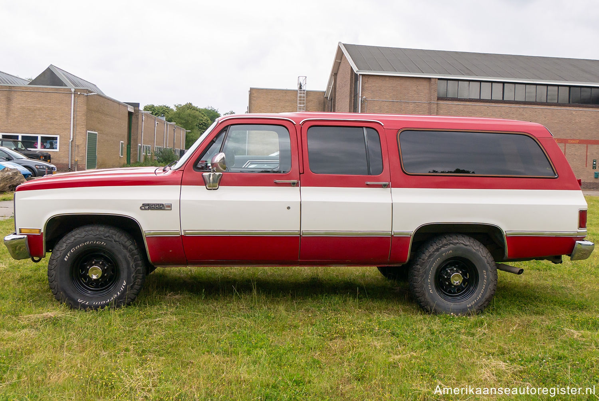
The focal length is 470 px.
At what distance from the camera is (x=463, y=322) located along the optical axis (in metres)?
4.48

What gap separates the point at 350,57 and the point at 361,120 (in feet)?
99.1

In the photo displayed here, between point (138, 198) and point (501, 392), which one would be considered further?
point (138, 198)

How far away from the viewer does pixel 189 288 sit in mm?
5625

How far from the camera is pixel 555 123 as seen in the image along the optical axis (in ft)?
108

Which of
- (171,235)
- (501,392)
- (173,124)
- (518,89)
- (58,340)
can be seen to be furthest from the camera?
(173,124)

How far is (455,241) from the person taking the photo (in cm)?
480

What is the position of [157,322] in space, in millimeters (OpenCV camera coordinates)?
(-1327, 1140, 4363)

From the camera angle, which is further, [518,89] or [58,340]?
[518,89]

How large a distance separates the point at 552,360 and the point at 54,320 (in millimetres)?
4340

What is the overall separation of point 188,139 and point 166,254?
251 ft

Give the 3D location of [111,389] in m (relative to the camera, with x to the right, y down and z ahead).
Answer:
(-1.28, 1.28, 3.16)

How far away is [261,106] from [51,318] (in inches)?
1652

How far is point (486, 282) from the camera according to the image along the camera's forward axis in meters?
4.76

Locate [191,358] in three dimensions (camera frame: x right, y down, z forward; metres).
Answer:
(-0.84, 1.23, 3.62)

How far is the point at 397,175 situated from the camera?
15.5 feet

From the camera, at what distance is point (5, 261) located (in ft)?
21.3

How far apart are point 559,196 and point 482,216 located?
85 cm

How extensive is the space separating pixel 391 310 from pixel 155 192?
274 centimetres

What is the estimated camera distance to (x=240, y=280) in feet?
19.9

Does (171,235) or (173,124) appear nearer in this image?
(171,235)

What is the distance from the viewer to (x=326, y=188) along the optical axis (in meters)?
4.63

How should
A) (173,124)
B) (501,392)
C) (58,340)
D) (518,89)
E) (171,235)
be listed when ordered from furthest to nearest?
1. (173,124)
2. (518,89)
3. (171,235)
4. (58,340)
5. (501,392)
